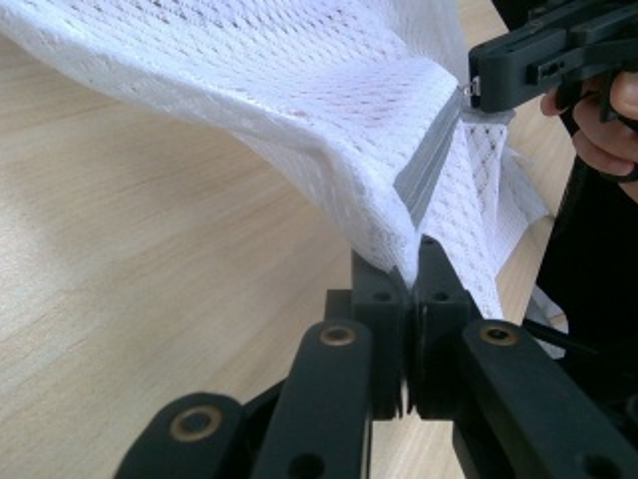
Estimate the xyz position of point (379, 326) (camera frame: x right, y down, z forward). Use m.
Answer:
(0.011, 0.016, 0.079)

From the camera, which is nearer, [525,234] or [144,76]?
[144,76]

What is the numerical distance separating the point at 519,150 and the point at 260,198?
273 mm

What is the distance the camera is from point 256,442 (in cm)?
6.3

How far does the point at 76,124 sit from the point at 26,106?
1.1 centimetres

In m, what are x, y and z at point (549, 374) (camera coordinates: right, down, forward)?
(0.033, 0.019, 0.060)

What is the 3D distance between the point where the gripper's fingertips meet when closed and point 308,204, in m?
0.066

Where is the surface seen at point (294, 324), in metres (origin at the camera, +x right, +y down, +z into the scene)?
(-0.008, 0.029, 0.149)

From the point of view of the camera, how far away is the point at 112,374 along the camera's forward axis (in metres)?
0.110

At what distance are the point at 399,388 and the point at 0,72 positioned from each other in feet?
0.413

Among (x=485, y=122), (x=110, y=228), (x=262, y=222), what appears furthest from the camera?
(x=485, y=122)

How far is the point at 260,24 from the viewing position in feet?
0.574

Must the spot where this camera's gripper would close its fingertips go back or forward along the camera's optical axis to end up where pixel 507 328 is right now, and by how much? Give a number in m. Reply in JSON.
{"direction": "back", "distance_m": 0.041}

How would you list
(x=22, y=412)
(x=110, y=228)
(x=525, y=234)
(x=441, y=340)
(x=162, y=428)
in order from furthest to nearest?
(x=525, y=234)
(x=110, y=228)
(x=22, y=412)
(x=441, y=340)
(x=162, y=428)

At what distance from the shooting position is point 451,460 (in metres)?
0.177

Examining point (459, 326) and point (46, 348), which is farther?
point (46, 348)

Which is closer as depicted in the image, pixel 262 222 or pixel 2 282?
pixel 2 282

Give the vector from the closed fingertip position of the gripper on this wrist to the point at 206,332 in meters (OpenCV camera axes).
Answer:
(-0.051, 0.020, 0.016)

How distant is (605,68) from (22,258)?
0.211 meters

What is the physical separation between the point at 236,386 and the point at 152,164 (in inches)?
2.80

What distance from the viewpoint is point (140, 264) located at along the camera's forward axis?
123mm

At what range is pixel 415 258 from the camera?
94 mm

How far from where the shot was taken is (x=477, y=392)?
6.4 centimetres

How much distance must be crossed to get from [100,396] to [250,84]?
0.112m

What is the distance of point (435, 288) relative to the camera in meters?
0.082

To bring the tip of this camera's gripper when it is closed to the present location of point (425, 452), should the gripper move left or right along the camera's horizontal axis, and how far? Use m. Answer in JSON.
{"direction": "right", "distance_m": 0.024}

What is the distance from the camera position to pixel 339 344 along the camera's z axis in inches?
2.76
